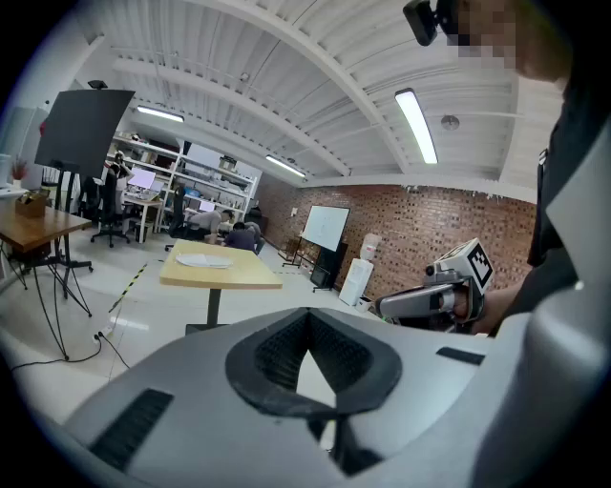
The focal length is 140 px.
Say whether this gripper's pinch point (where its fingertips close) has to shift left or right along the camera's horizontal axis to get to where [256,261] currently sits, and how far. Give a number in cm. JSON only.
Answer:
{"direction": "left", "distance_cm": 38.5}

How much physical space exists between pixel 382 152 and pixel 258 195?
7049 mm

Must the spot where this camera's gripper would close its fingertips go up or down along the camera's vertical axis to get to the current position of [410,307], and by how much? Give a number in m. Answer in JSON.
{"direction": "down", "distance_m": 0.030}

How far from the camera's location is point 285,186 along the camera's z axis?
5.795m

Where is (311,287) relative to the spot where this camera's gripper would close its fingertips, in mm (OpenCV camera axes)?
(93, 924, 2690)

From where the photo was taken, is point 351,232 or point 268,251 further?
point 268,251

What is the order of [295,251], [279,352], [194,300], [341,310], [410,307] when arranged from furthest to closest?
1. [295,251]
2. [341,310]
3. [194,300]
4. [410,307]
5. [279,352]

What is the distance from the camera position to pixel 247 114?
2219 millimetres

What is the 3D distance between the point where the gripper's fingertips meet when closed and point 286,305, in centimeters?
203.2

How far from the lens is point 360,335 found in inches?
2.42

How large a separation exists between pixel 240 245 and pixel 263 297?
87.4cm

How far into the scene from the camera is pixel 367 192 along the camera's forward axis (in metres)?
2.937

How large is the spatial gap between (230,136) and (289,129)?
5.864 feet

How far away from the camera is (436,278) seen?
17.3cm

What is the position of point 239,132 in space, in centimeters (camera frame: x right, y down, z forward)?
(-167.3, -266.0, 288.0)

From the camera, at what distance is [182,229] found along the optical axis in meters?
1.896

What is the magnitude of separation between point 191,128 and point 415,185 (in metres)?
5.257

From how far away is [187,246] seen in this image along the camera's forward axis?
2.650ft

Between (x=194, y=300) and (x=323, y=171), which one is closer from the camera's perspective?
(x=194, y=300)

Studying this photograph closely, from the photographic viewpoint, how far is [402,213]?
229.9 cm

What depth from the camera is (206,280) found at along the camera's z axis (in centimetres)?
53.5

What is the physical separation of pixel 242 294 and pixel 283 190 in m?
5.000

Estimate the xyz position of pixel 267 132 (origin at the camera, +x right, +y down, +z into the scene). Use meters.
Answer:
(-0.876, -2.419, 2.740)

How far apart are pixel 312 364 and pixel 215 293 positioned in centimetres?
110.0

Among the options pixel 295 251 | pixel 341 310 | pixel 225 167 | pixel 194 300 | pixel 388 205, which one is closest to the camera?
pixel 194 300

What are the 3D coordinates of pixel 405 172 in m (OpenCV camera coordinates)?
(1.909, -1.284, 2.322)
